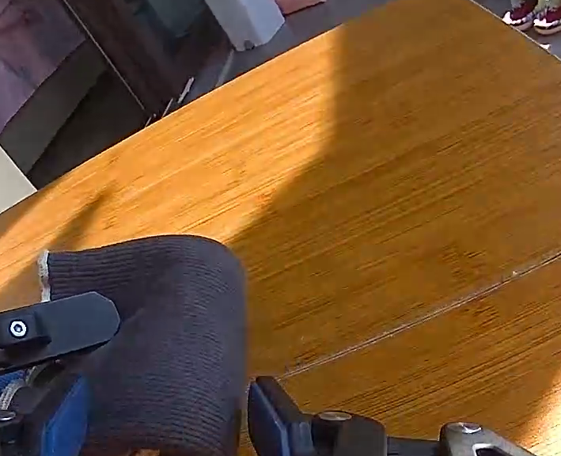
how far is it point (536, 115) to point (30, 127)
Give it in inches.
80.8 inches

I want to know how far point (240, 122) is from point (505, 229). Give it in inches.
7.8 inches

Find the depth of point (301, 136). Give it in inches.
12.1 inches

What's the camera's distance to point (30, 127) in inches?
78.4 inches

Which is the far one, point (352, 4) or point (536, 115)?
point (352, 4)

Work out how far point (303, 285) is from the camera's viewpoint. Give it in inches.
8.8 inches

For this image, determine the depth of point (240, 122). Give it in inches.
14.0 inches

depth of point (505, 229)
Give it in inches.
7.8 inches

